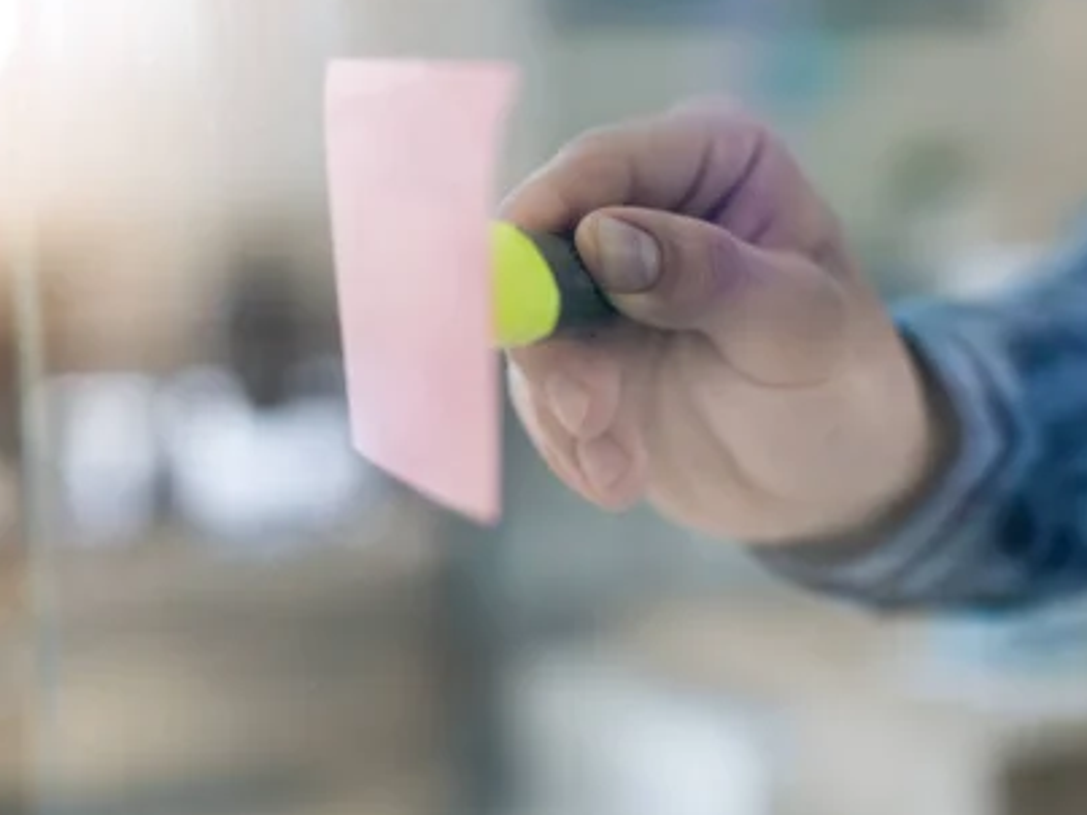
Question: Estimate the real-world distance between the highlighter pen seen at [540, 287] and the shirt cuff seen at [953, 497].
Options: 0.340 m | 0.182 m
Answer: 0.182 m

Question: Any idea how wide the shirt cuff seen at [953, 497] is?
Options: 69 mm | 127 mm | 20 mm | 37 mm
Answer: 69 mm

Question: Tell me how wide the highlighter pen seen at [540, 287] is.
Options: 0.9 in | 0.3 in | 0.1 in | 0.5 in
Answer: 0.9 in

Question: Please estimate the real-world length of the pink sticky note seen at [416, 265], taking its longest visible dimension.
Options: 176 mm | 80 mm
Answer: 80 mm

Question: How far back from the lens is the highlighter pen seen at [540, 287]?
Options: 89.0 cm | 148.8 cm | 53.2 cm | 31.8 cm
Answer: 53.2 cm

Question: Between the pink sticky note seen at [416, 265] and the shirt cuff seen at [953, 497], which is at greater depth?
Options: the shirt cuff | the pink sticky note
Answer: the shirt cuff

